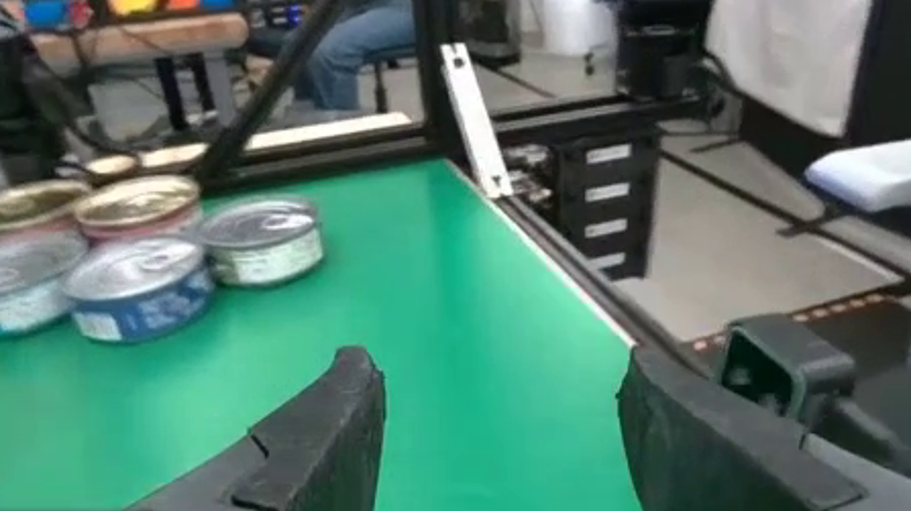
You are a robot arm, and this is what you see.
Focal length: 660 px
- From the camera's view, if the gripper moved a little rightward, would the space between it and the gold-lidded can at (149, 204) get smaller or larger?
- larger
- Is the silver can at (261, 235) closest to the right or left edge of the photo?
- left
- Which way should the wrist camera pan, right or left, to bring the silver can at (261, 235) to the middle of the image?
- left
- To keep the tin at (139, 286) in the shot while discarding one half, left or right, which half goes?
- right
